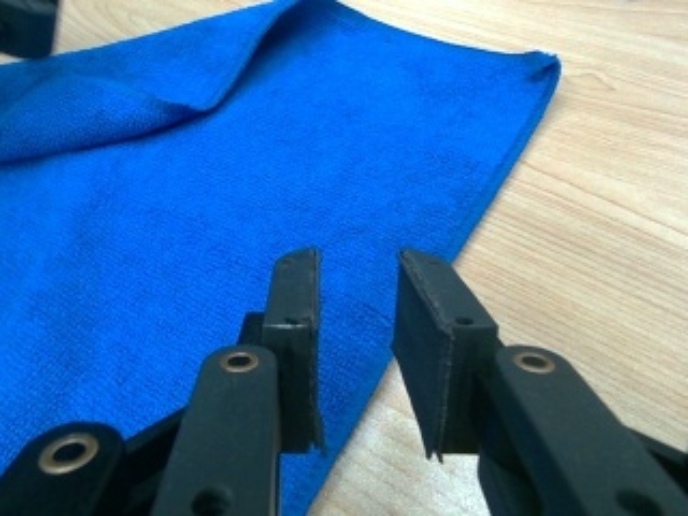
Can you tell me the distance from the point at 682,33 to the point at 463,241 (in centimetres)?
17.0

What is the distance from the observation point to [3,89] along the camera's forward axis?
8.51 inches

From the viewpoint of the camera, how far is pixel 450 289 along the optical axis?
8.7 centimetres

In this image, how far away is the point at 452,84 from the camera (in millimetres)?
215

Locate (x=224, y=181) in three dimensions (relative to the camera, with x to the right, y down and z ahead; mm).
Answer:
(-49, -32, 190)

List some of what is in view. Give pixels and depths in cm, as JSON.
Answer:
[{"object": "cloth", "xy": [130, 216], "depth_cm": 18.2}]

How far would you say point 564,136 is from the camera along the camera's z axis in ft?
0.646

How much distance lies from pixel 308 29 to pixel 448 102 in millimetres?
90

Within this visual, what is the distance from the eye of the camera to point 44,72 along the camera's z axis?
0.740 feet

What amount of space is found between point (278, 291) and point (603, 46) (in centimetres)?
22.6

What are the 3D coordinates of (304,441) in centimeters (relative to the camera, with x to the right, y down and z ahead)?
(-0.7, 3.1, 7.8)

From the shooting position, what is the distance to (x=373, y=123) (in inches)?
8.05

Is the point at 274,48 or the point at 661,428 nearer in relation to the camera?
the point at 661,428

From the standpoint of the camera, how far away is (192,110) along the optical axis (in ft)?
0.692

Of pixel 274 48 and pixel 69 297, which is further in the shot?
pixel 274 48

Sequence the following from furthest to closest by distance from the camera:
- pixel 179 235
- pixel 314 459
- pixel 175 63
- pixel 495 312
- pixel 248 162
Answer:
pixel 175 63, pixel 248 162, pixel 179 235, pixel 495 312, pixel 314 459

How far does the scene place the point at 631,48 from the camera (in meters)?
0.228

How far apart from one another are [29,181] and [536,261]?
0.687ft
